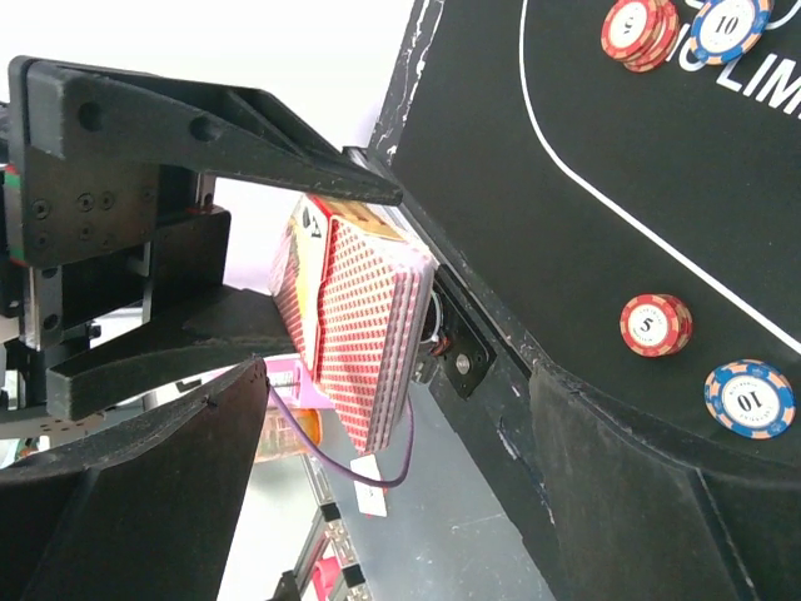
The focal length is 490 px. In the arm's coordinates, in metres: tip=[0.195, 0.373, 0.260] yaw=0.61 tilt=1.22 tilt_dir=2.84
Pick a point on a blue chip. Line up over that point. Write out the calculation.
Blue chip: pixel (746, 393)
Spot straight below the gripper: (396, 370)
Offset right in the image ~ -0.003 m
Offset up in the image ~ -0.031 m
Image right, in the arm's axes = (cos(yaw), sin(yaw)) = (cos(0.61), sin(0.61)) = (0.820, 0.573)
Image up, in the arm's axes = (-sin(yaw), cos(yaw)) = (-0.573, 0.820)
Move = offset right * image right + offset up * image up = -0.003 * (0.820, 0.573) + (-0.031) * (-0.573, 0.820) = (0.015, -0.027) m
Target = tip + move = (0.195, 0.373) + (0.015, -0.027) = (0.210, 0.346) m
Distance to move = sqrt(0.015**2 + (-0.027)**2) = 0.031 m
Already lined up (within 0.02 m)? 0.031 >= 0.02, so no
